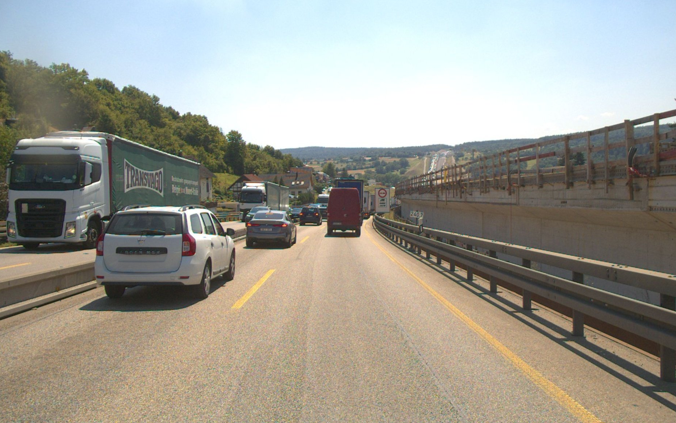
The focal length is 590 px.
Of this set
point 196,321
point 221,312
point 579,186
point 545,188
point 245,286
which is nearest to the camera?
point 196,321

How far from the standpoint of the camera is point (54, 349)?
637 centimetres

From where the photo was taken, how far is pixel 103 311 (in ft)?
29.0

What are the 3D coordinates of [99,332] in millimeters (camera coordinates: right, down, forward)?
(-2975, 1437, 7358)

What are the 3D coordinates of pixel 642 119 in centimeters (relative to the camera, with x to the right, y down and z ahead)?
(793, -227, 1521)

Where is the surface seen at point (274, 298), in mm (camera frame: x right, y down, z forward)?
(-1089, 1437, 10166)

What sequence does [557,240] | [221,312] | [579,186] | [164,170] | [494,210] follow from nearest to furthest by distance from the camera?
[221,312] → [579,186] → [557,240] → [164,170] → [494,210]

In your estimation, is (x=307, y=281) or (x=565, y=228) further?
(x=565, y=228)

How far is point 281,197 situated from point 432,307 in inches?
2468

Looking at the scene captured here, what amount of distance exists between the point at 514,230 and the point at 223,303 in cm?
2219

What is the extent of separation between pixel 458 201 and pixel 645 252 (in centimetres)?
2042

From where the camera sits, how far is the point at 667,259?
16.0 meters

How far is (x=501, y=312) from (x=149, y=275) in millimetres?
5347

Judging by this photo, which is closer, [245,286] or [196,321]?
[196,321]

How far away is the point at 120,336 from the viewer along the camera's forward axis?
7083 millimetres

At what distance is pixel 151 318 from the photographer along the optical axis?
26.9ft

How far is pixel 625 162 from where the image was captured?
16155mm

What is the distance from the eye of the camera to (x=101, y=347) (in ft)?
21.5

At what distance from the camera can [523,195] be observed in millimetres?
24476

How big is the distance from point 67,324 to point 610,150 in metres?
14.8

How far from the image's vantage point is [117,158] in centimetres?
2348

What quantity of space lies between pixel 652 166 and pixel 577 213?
17.8 ft

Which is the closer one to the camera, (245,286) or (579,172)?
(245,286)
